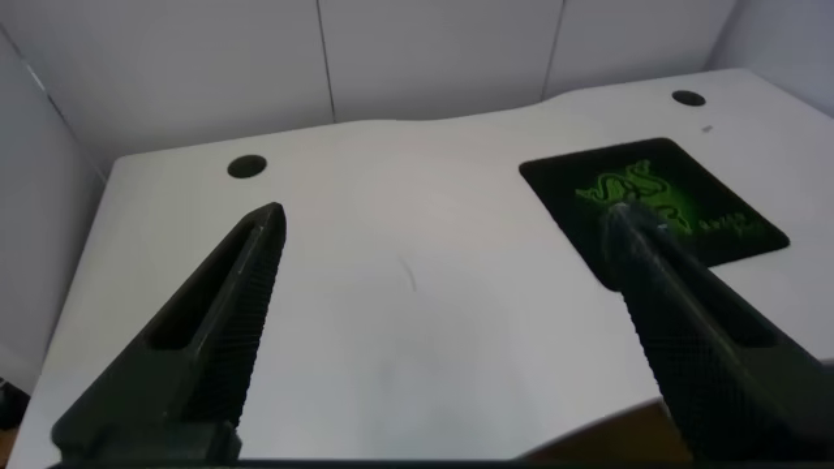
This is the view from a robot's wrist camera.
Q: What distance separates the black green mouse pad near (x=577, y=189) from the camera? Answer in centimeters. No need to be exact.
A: About 60 cm
